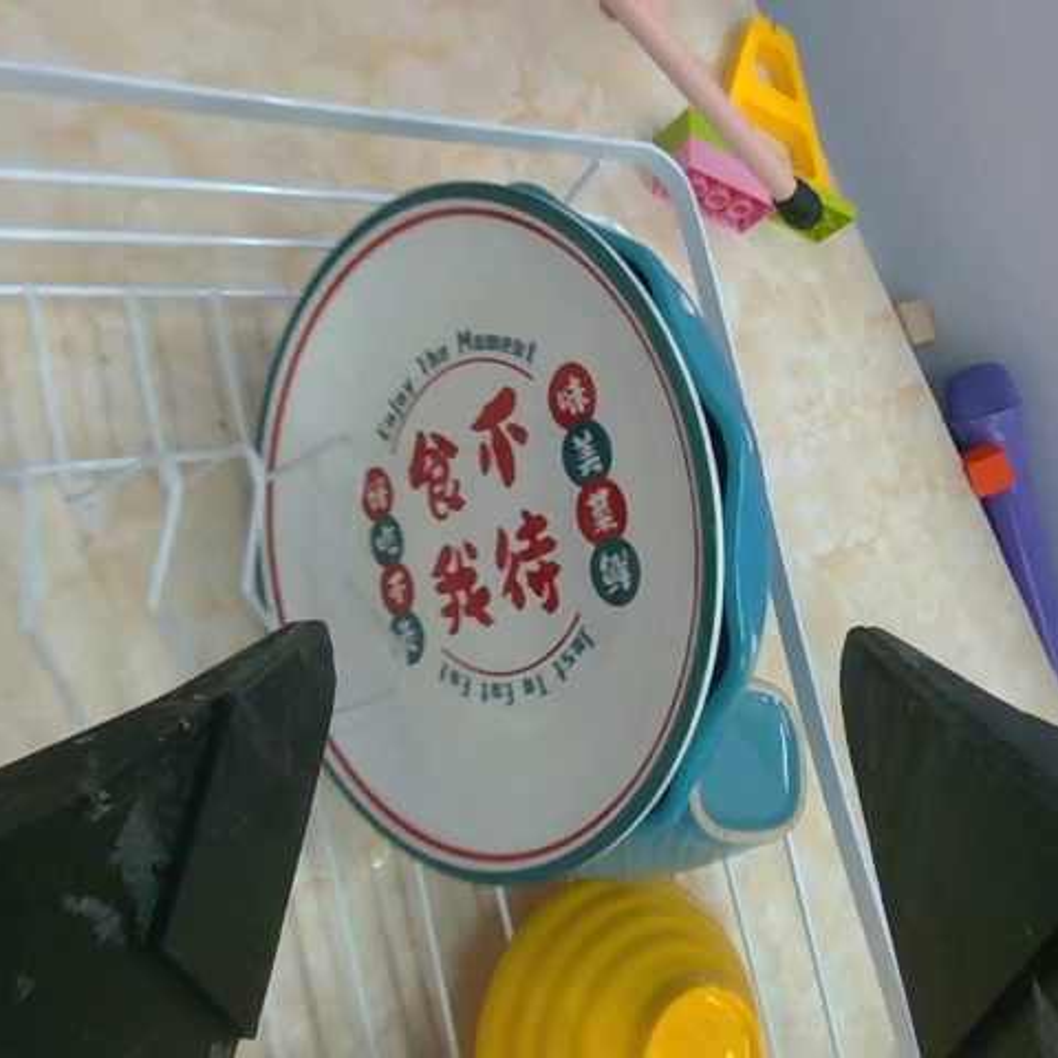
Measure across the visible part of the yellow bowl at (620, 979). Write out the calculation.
Real size ≈ 9.0 cm
Edges: (497, 968), (743, 968)
Size in pixels = 743 − 497 = 246 px
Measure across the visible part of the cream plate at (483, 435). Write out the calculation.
Real size ≈ 19.2 cm
Edges: (486, 185), (497, 879)
Size in pixels = √((497 − 486)² + (879 − 185)²) = 694 px
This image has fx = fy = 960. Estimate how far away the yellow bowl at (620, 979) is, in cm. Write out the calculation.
Distance from the camera = focal length × real size / size in pixels = 960 × 9.0 / 246 = 35.1 cm
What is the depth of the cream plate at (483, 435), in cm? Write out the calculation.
Distance from the camera = focal length × real size / size in pixels = 960 × 19.2 / 694 = 26.6 cm
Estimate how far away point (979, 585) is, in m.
0.601
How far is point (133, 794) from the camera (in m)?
0.085
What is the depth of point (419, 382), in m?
0.302
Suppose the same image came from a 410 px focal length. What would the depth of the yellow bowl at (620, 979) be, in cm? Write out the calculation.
Distance from the camera = focal length × real size / size in pixels = 410 × 9.0 / 246 = 15.0 cm
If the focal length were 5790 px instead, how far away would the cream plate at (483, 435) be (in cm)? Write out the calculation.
Distance from the camera = focal length × real size / size in pixels = 5790 × 19.2 / 694 = 160.2 cm
